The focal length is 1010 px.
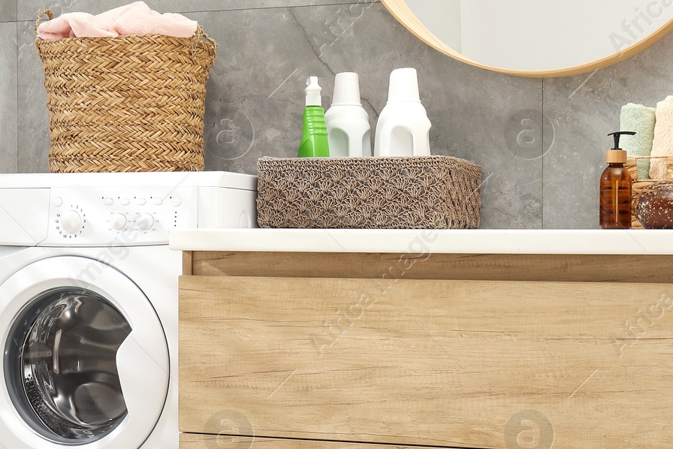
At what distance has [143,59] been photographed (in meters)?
2.13

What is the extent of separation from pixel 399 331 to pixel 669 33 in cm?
94

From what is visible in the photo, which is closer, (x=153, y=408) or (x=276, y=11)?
(x=153, y=408)

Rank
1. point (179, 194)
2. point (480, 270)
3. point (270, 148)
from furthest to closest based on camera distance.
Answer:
point (270, 148)
point (179, 194)
point (480, 270)

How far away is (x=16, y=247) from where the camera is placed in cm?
198

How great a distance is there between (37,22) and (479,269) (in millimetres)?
1224

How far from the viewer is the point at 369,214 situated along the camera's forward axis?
6.32 ft

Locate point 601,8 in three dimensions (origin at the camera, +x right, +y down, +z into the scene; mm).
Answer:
(552, -449, 2103)

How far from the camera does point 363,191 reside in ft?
6.34

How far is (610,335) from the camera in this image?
150 cm

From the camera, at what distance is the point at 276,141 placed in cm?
236

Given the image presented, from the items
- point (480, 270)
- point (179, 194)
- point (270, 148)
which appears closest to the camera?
point (480, 270)

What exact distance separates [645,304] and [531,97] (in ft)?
2.61

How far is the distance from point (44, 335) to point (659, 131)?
1.28 m

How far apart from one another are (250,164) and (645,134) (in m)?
0.91

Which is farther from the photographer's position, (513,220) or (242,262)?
(513,220)

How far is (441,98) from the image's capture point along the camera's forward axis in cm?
223

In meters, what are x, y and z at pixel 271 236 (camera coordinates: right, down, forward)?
(-0.11, 0.02, 1.68)

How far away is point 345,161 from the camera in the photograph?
1947 millimetres

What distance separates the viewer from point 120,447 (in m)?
1.87

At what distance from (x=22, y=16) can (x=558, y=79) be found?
1.34 meters

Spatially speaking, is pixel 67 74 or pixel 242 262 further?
pixel 67 74

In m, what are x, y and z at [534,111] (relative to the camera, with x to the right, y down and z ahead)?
(0.43, -0.24, 2.17)
